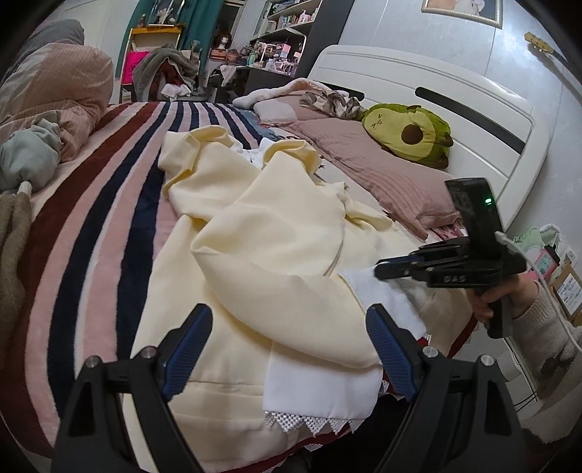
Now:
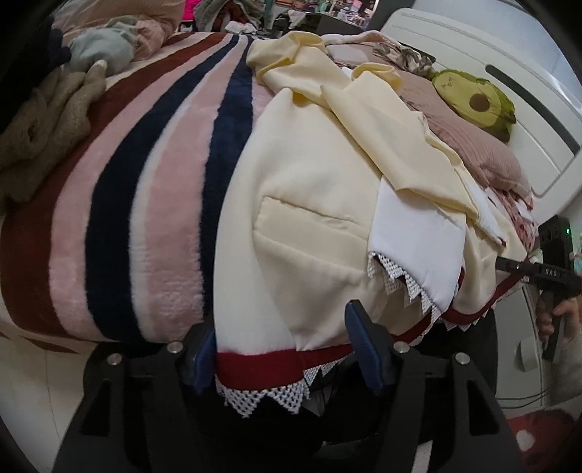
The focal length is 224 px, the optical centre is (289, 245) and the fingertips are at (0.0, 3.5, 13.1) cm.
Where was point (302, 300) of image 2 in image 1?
[212, 445]
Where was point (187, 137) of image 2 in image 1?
[97, 317]
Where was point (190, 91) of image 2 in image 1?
[99, 231]
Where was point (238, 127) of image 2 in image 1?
[136, 291]
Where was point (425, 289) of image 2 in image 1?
[334, 417]
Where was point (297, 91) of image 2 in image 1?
[195, 216]
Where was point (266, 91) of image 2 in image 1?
[171, 213]
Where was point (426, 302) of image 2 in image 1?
[338, 424]
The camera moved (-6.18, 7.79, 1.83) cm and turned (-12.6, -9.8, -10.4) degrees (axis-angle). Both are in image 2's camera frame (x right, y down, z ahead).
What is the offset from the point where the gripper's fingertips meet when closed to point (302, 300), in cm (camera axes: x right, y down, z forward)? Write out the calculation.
Same point in image 1: (212, 445)
Lens distortion: too large to triangulate
Depth by eye ≈ 11.7 cm
Right of the camera = (x − centre x) × depth / focal length = (302 − 289) × 11.7 / 224 = 0.7 cm
Down from the camera = (y − centre y) × depth / focal length = (300 − 245) × 11.7 / 224 = 2.9 cm
Offset = (right, down, depth) − fingertips = (0.7, 2.9, 11.7) − (0.0, 3.5, 13.1) = (0.7, -0.6, -1.4) cm
Is that point where the fingertips would close? yes
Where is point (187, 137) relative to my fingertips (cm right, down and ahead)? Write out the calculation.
Same point in image 1: (97, 317)
Lens distortion: too large to triangulate
Depth by eye ≈ 13.7 cm
Right of the camera ≈ -7.5 cm
Down from the camera ≈ -7.9 cm
Offset = (right, down, depth) − fingertips = (-7.5, -7.9, 13.7) − (0.0, 3.5, 13.1) = (-7.5, -11.4, 0.6) cm
Is that point where the fingertips would close? no
